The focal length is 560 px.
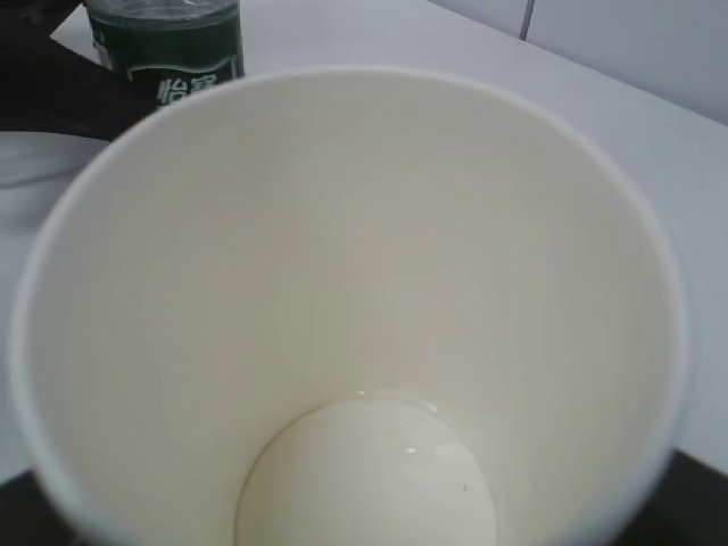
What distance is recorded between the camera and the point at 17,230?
9.81 inches

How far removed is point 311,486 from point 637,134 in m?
0.307

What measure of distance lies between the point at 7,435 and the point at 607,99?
391mm

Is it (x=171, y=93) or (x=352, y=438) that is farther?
(x=171, y=93)

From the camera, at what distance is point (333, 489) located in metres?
0.147

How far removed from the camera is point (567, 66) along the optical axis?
43.6cm

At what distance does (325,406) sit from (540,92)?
314 millimetres

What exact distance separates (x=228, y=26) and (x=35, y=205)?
0.423 ft

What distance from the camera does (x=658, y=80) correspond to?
393 millimetres

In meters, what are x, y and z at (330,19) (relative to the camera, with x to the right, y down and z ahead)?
(-0.032, -0.208, 0.502)

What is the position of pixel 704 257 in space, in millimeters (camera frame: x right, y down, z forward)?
(153, 2, 255)

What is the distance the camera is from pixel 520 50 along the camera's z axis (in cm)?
45.7

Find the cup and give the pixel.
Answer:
[342,308]

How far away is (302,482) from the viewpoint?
0.486 feet

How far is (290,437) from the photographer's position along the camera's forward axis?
0.511ft

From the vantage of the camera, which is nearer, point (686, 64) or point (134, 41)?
point (134, 41)

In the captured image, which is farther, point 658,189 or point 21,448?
point 658,189

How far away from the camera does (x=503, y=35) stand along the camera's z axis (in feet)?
1.586
